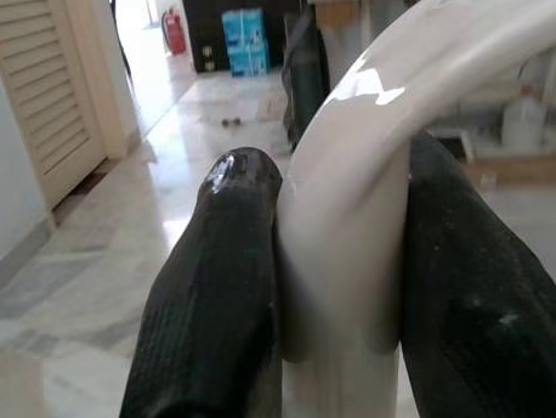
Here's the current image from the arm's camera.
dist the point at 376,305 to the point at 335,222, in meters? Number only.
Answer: 0.017
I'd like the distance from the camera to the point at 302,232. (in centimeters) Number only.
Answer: 6.7
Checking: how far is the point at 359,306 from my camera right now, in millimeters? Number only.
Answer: 71
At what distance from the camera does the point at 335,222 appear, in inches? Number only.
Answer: 2.5
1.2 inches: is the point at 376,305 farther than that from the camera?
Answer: yes
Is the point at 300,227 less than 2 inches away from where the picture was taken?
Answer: no
